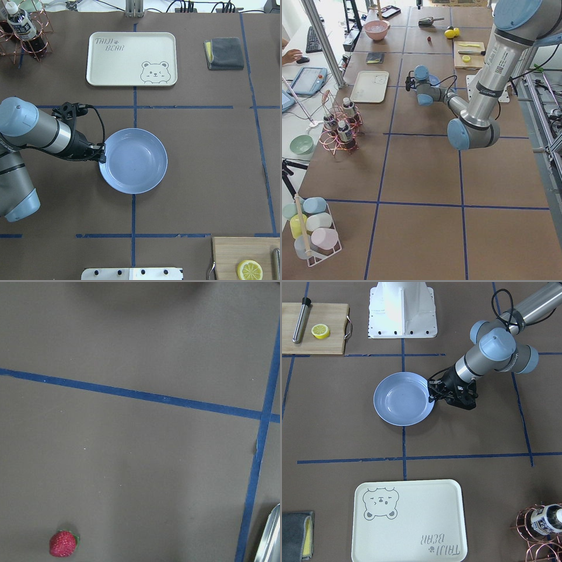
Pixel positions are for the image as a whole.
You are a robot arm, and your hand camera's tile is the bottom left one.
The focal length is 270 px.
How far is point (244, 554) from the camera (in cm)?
32.1
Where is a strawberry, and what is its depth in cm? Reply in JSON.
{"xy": [63, 543], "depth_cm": 32.9}
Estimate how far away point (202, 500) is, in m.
0.330
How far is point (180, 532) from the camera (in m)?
0.332
